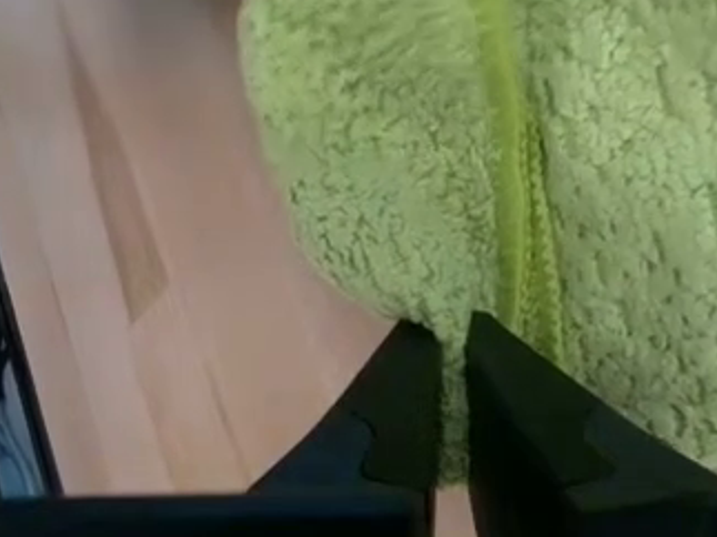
Operator: Length of the straight line joining the point at (560, 98) and the point at (192, 464) (millimeters)?
Robot: 156 mm
Operator: the point at (192, 464) vs the point at (374, 231), which is further away
Robot: the point at (192, 464)
Operator: Estimate the camera's range to the point at (560, 98). [millimeters]
Robot: 103 mm
Operator: How much depth separates the point at (489, 271) from the point at (247, 160) (millimeters)?
Robot: 63 mm
Operator: Let me know the depth of the point at (356, 32). [millimeters]
Robot: 112 mm
